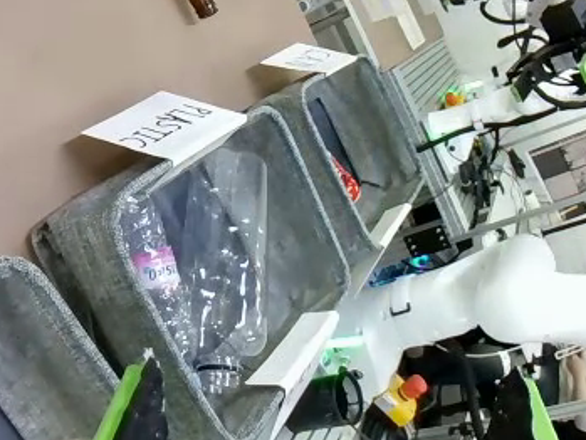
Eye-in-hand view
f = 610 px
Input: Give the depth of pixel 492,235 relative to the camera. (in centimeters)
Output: Pixel 492,235 sits about 192.6 cm away.
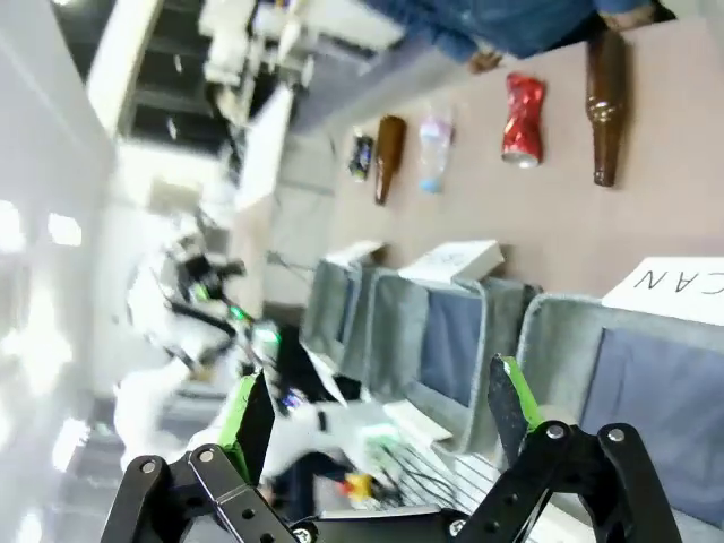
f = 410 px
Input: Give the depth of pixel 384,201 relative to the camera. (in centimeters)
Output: Pixel 384,201 sits about 85.9 cm away.
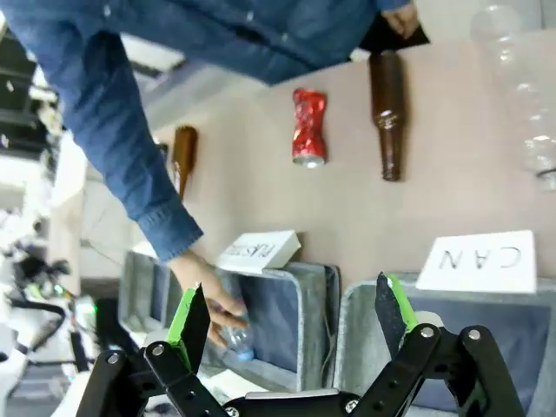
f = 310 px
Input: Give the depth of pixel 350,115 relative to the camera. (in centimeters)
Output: Pixel 350,115 sits about 48.7 cm away.
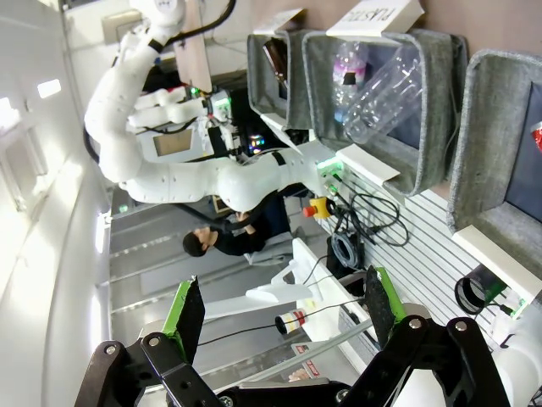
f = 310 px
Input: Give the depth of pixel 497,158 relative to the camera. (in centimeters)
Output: Pixel 497,158 sits about 30.5 cm away.
